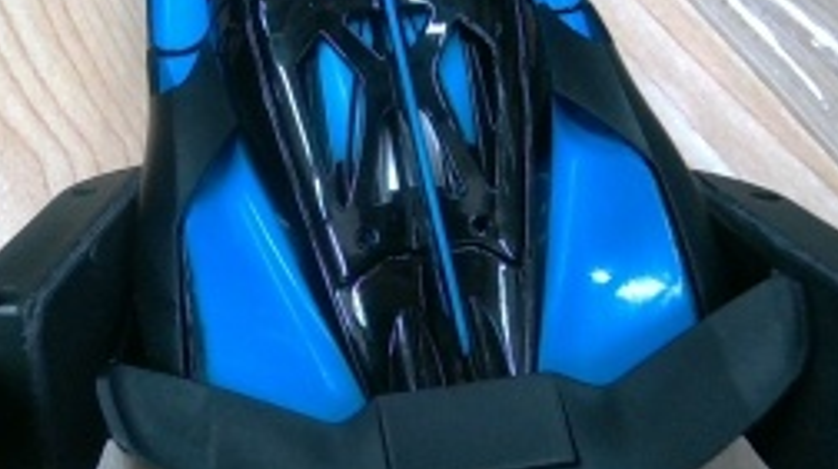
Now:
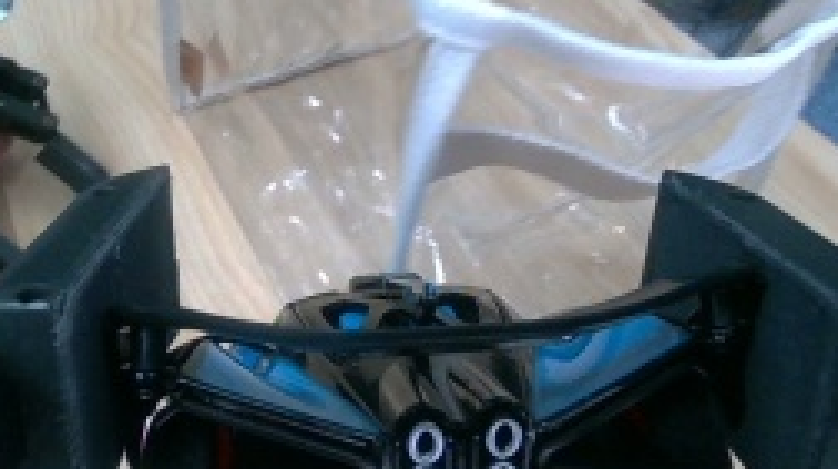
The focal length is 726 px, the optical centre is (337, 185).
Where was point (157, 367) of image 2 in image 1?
on the gripper
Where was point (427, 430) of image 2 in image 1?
moved
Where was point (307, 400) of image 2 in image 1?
moved
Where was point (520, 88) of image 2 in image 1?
out of view
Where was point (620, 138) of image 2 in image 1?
out of view
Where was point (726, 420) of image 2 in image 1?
on the gripper
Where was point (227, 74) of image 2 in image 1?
out of view
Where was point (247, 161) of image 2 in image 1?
out of view
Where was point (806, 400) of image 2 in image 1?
on the gripper
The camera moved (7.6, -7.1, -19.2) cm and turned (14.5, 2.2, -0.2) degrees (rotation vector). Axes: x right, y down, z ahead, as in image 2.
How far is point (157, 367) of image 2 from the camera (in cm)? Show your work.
Match in image 1: it moves with the camera, so can't triangulate
Estimated depth ≈ 8.1 cm
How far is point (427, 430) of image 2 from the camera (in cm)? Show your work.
Match in image 1: it moved, so can't triangulate
Estimated depth ≈ 7.0 cm
